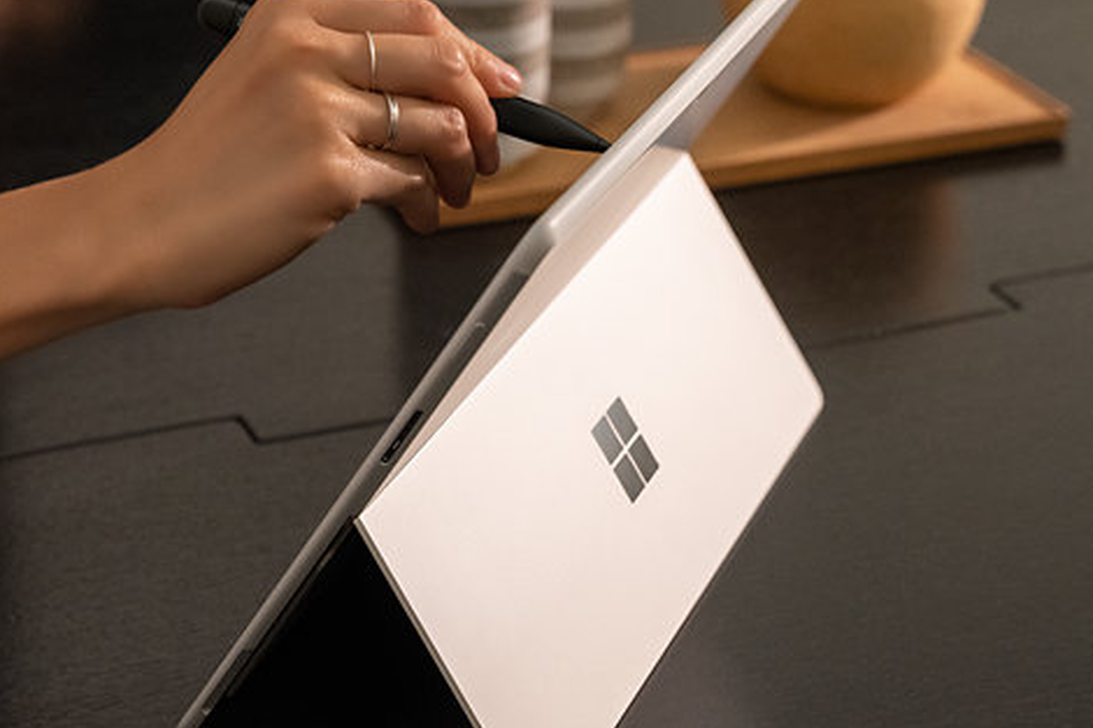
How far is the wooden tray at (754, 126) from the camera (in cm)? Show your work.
Edges: (440, 213), (1069, 122)
Physical size: about 40.1 cm
Size in the image = sqrt((1069 - 440)^2 + (213 - 122)^2) = 636 px
Focal length: about 1950 px
Distance = focal length * physical size / size in the image = 1950 * 40.1 / 636 = 122.9 cm
